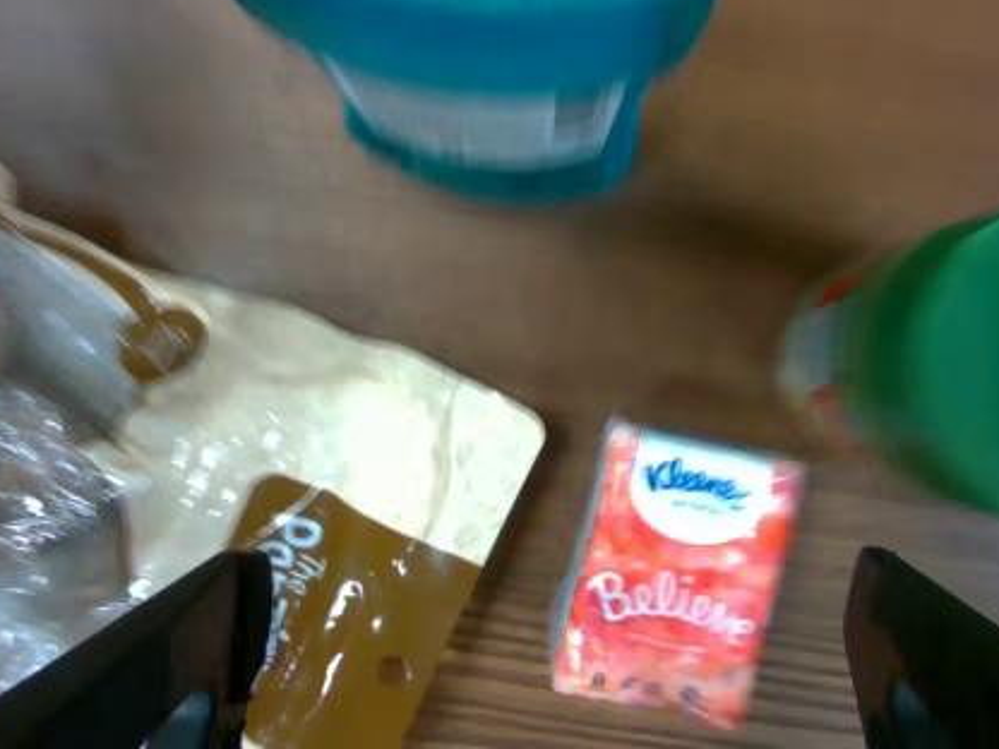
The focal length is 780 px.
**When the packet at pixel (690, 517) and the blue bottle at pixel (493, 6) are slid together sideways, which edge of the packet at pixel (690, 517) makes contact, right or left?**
left

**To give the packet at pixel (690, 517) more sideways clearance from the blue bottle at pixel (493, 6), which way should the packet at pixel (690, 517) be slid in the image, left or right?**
right

